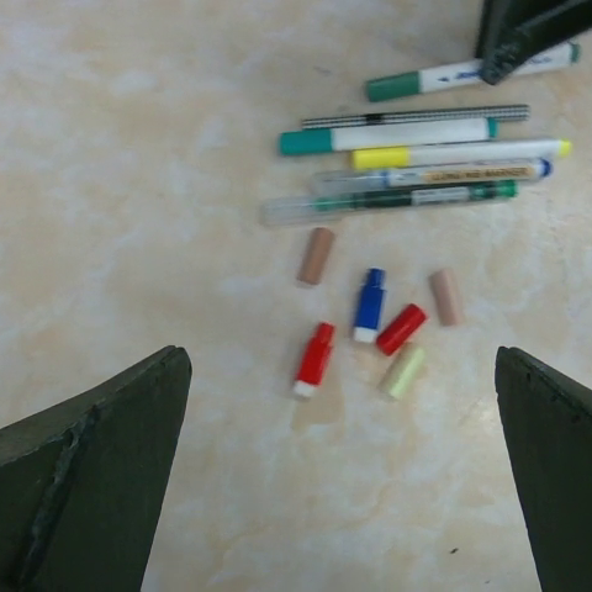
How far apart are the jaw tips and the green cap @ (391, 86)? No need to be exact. Looks like 21 cm.
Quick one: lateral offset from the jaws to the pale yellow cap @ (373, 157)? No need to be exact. 2 cm right, roughly.
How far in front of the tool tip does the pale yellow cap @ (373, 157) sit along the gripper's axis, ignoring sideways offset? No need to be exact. That'd be 17 cm.
